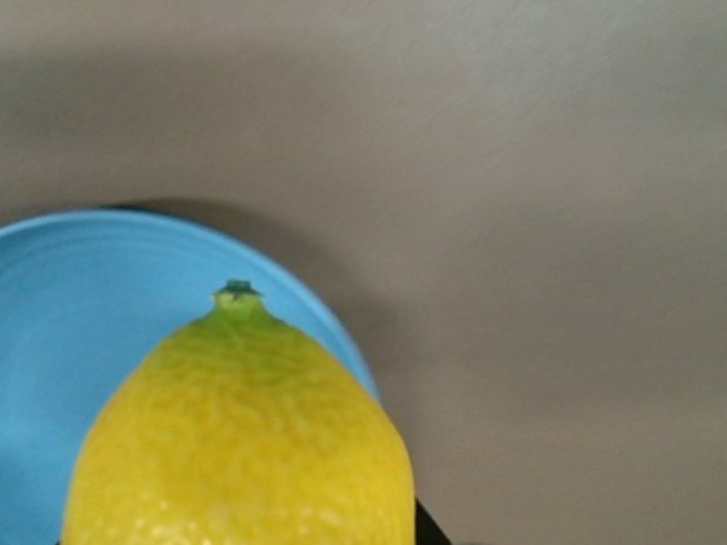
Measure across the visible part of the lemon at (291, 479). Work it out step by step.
True size ≈ 5.8 cm
Edges: (73, 479), (413, 479)
Apparent size = 413 - 73 = 340 px
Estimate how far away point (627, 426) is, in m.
0.280
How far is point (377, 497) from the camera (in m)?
0.106
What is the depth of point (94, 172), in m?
0.248
